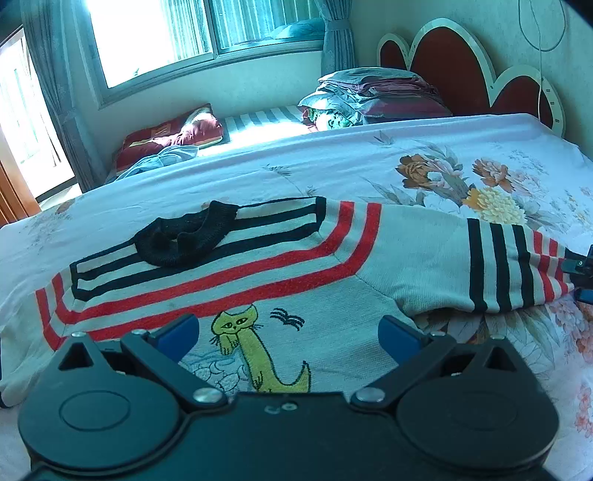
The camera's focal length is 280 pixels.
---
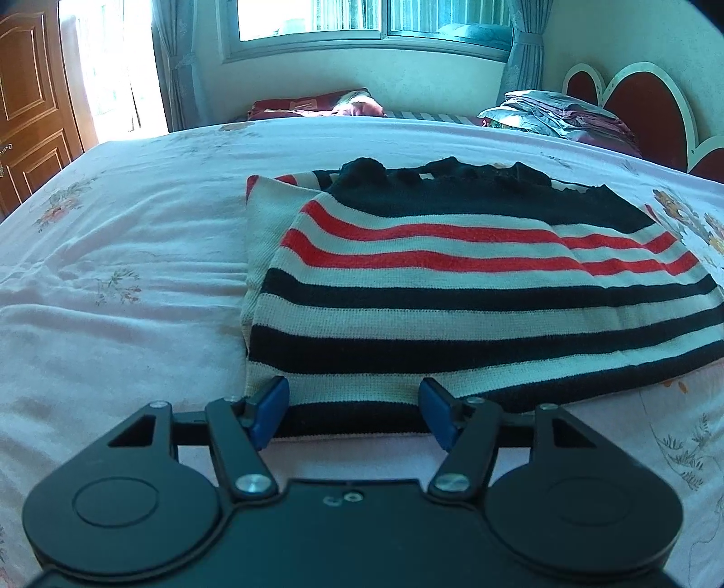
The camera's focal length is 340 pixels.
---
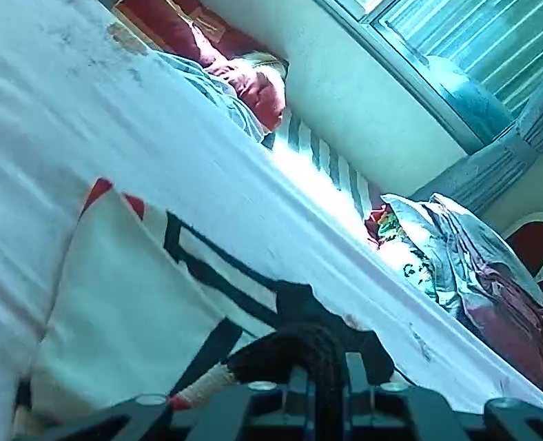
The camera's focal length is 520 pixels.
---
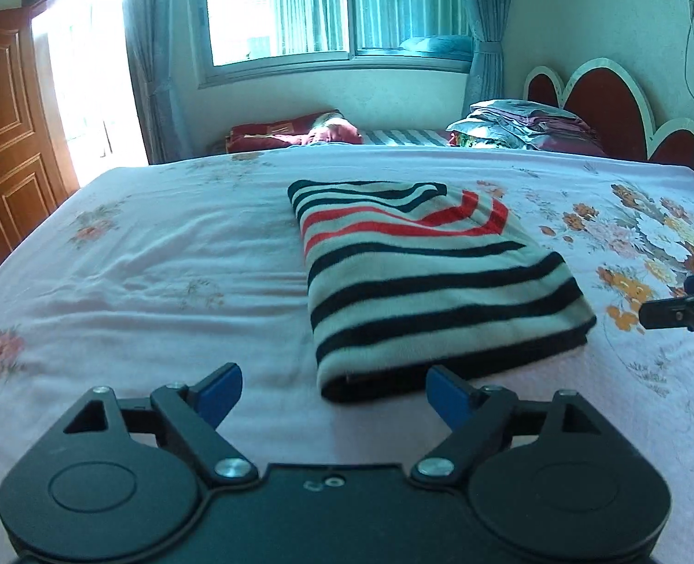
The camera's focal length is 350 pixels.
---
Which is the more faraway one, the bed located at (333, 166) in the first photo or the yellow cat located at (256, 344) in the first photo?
bed
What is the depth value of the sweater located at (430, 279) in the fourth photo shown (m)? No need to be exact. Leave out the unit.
0.24
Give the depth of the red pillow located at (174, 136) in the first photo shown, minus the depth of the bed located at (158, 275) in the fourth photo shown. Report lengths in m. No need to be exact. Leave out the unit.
1.00
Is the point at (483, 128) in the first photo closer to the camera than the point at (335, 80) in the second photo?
yes
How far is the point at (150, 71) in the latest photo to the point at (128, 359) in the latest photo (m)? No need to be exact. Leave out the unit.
1.80
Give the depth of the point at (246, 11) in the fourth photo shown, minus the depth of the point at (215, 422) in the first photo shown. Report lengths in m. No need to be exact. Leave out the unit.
1.40
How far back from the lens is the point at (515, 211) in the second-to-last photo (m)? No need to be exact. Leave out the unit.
2.12
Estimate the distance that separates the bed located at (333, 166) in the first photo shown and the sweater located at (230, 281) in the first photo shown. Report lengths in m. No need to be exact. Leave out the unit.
0.27
